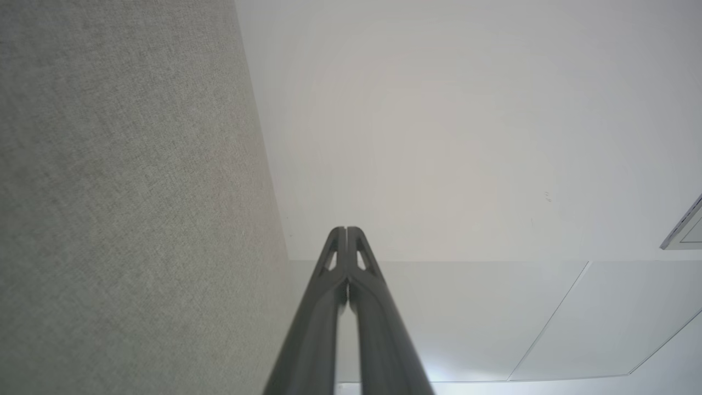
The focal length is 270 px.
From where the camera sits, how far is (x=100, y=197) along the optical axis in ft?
0.44

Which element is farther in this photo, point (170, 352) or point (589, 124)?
point (589, 124)

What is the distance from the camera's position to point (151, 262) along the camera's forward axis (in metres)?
0.17

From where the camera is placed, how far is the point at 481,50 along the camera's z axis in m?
0.45

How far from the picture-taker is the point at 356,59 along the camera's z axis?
1.573ft

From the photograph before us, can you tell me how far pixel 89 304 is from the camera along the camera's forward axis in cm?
12.7

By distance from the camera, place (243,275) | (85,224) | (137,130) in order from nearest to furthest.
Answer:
(85,224) → (137,130) → (243,275)

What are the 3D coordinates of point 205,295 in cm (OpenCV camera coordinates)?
(-12.2, 9.0, 22.2)

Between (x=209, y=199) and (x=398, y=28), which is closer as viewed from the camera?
(x=209, y=199)

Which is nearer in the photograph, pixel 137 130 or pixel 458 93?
pixel 137 130

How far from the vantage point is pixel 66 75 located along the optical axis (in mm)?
116

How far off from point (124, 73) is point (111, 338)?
0.15m

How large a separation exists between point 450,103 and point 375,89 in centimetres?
14.4

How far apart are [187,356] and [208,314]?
0.03 metres

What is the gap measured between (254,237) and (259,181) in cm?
7.3

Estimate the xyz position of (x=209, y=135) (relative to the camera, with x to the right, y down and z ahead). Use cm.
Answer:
(-12.3, -4.6, 23.3)

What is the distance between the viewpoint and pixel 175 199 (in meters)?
0.19

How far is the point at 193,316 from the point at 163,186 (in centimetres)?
10.7

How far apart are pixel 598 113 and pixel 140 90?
687mm

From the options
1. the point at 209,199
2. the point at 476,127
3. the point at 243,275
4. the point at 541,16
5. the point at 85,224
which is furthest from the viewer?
the point at 476,127

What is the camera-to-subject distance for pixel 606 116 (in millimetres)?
492

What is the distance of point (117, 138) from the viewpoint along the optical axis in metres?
0.14

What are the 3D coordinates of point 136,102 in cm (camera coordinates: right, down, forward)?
(-12.9, -5.1, 15.7)
